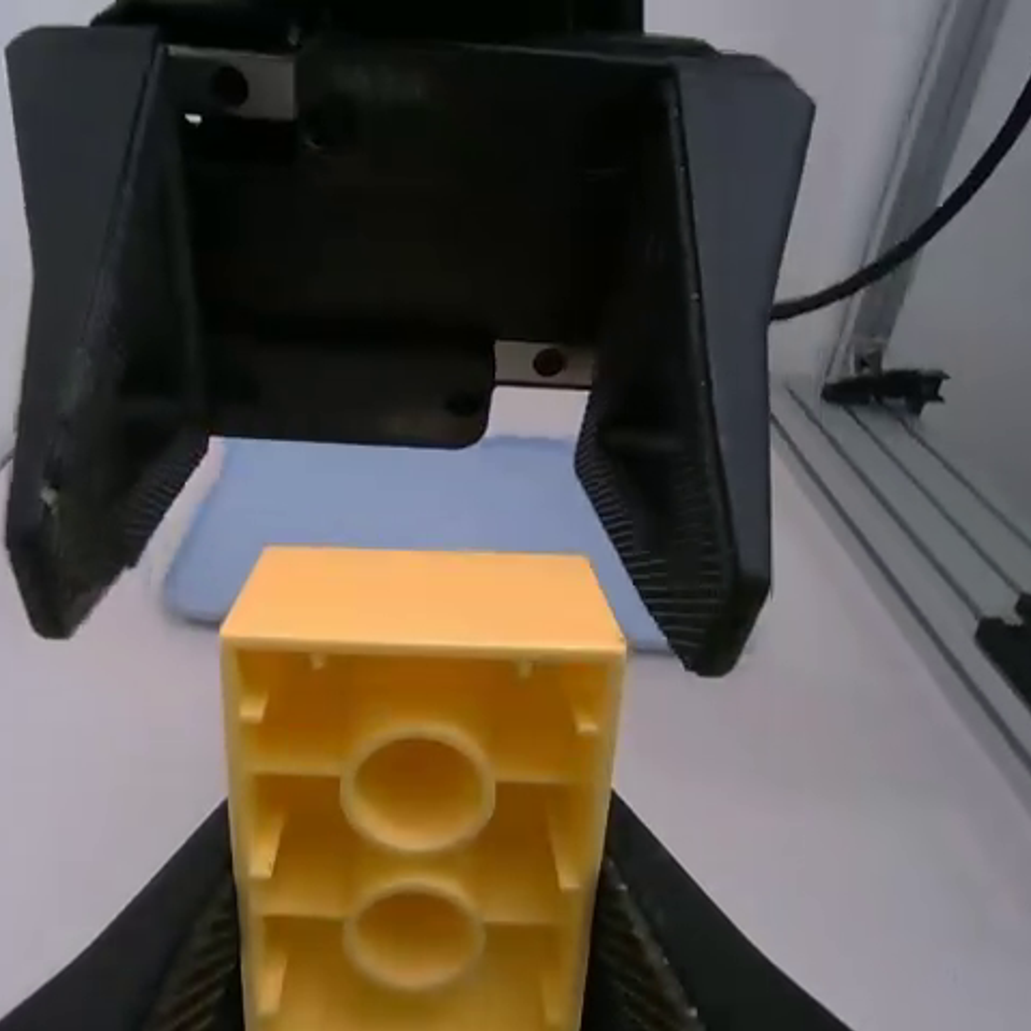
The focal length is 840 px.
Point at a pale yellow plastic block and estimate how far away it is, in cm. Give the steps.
Pixel: (422, 700)
Edge pixels: (231, 791), (608, 791)
Size in the image = 608 - 231 = 377 px
True size ~ 3.1 cm
Depth = focal length * true size / size in the image = 840 * 3.1 / 377 = 6.9 cm
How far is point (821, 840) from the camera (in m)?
0.411
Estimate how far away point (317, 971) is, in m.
0.078
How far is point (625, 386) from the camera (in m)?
0.125
